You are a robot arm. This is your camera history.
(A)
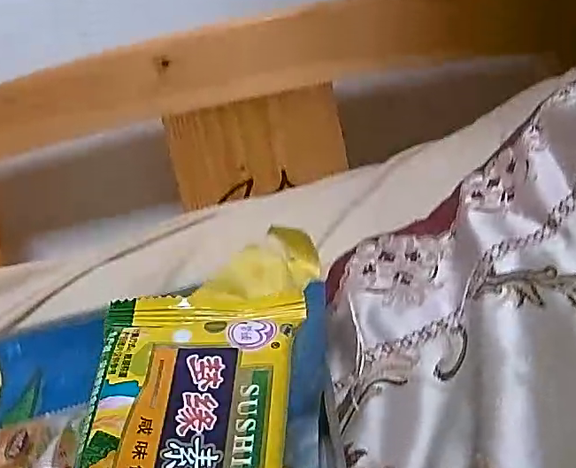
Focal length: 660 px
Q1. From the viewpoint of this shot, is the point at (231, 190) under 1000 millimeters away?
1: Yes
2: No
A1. 1

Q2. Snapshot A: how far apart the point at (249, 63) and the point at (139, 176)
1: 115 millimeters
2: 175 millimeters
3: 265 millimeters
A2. 1

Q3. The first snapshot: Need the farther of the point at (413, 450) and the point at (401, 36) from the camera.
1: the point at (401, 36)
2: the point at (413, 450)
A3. 1

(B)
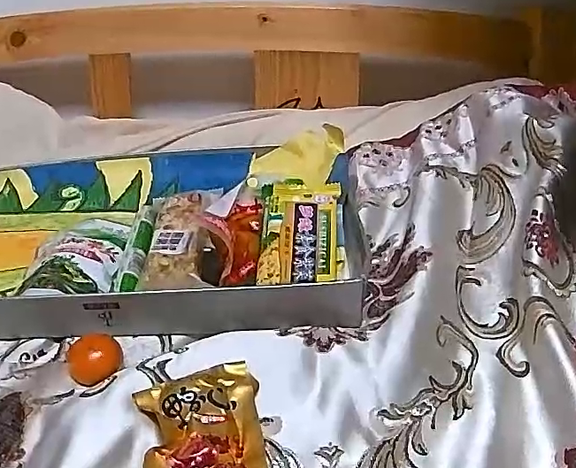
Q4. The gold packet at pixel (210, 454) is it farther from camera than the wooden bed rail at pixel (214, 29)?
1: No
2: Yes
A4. 1

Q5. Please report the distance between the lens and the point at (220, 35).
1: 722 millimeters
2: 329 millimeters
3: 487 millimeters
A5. 1

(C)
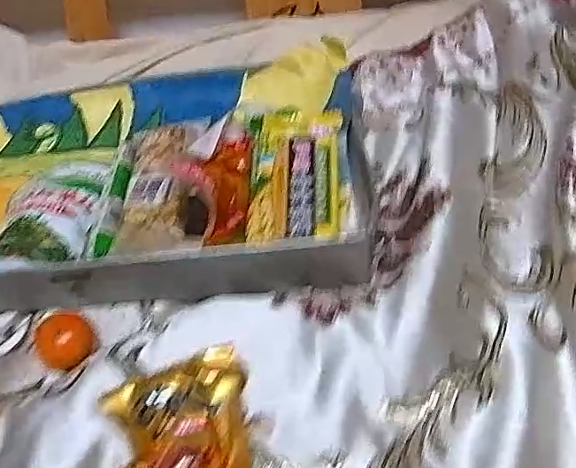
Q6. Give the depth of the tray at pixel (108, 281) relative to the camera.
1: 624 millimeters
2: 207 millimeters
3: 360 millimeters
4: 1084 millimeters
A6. 3

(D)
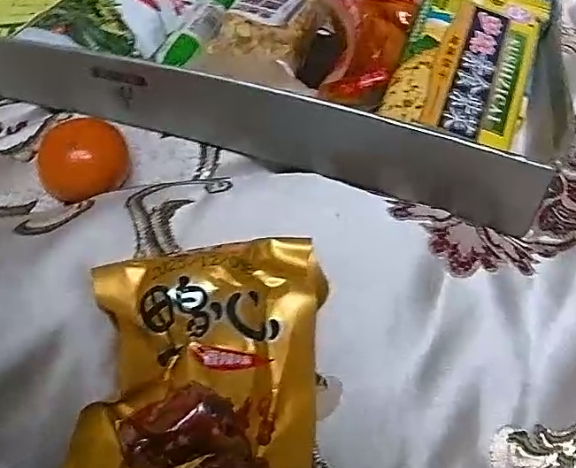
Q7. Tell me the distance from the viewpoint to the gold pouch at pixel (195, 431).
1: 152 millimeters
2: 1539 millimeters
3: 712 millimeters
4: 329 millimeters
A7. 1

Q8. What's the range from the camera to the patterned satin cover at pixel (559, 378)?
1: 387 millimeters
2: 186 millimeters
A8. 2

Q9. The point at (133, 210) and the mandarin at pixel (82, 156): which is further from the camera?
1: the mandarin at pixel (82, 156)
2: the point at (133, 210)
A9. 1

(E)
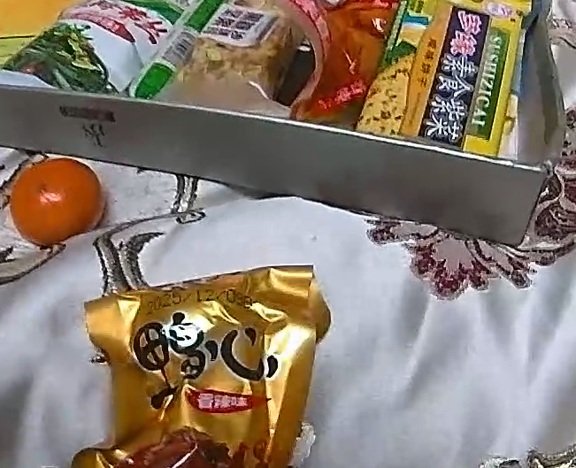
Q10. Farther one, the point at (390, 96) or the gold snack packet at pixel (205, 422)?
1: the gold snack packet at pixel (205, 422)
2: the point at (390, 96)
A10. 2

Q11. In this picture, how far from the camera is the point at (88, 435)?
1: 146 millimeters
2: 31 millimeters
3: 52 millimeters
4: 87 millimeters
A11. 1

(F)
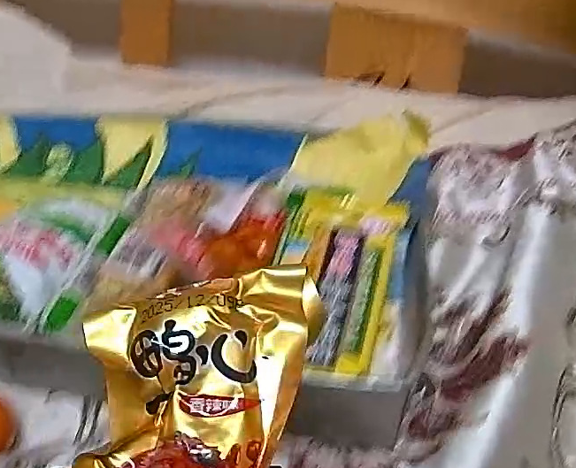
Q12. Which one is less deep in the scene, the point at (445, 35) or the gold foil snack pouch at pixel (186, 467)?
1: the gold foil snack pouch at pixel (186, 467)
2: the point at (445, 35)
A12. 1

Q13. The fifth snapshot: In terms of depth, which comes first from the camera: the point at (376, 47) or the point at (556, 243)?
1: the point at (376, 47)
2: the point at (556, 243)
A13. 2

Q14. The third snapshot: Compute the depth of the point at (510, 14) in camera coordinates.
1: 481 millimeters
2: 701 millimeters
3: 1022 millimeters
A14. 1

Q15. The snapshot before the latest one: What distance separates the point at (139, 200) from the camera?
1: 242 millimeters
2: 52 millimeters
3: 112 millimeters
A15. 1

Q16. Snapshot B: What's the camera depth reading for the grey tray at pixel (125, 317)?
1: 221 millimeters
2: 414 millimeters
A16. 2

